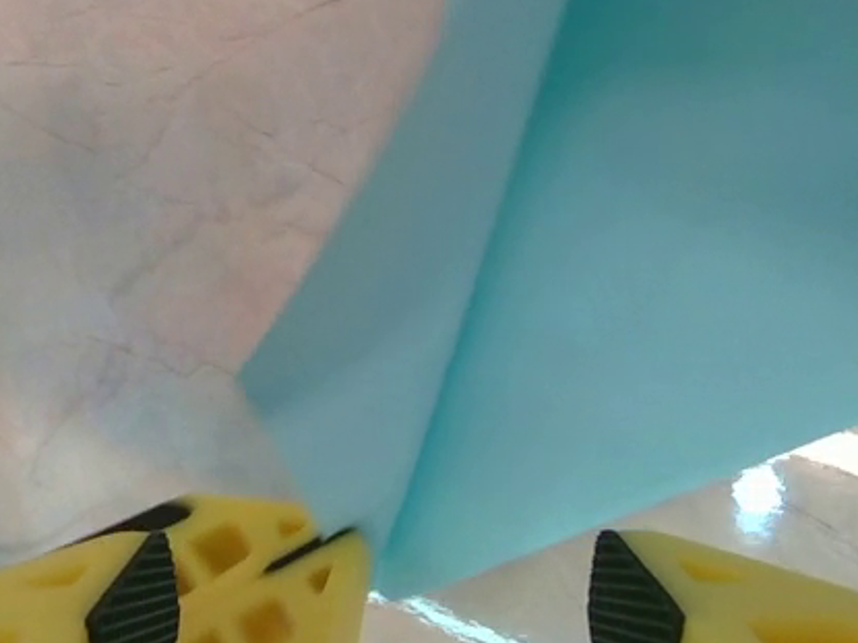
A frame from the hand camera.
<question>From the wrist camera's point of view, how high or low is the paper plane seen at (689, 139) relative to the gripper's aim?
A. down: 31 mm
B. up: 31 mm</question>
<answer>B. up: 31 mm</answer>
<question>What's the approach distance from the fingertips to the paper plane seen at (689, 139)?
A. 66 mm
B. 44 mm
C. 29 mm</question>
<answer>A. 66 mm</answer>
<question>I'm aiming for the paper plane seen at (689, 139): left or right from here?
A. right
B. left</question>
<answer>A. right</answer>
